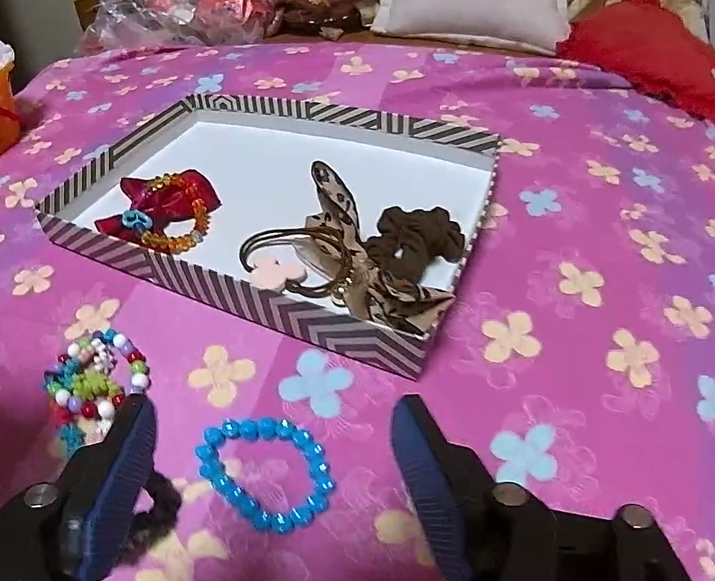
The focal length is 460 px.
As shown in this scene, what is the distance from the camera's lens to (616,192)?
0.368 m

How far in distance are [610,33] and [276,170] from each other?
0.694 metres

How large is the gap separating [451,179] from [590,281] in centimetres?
14.3

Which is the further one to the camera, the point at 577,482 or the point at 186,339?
the point at 186,339

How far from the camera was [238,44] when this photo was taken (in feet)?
2.522

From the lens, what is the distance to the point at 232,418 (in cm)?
22.4

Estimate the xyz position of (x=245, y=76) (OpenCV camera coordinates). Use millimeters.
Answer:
(-143, -295, 568)

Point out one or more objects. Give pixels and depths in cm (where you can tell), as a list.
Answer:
- amber bead bracelet [166,209]
- multicoloured bead bracelet [92,384]
- striped tray [233,302]: 25.9 cm
- dark hair tie [159,511]
- blue bead bracelet [267,474]
- red cushion [658,56]

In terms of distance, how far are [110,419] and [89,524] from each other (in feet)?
0.575

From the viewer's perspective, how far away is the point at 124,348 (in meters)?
0.246

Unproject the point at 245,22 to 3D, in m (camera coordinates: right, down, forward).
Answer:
(-0.203, -0.544, 0.796)

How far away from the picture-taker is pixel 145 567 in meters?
0.165

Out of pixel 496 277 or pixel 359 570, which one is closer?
pixel 359 570

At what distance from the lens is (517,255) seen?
0.310 m

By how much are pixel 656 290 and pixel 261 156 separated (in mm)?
351

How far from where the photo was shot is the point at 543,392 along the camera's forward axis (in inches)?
9.19

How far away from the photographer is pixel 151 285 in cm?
29.3

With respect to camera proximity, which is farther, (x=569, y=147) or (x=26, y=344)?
(x=569, y=147)
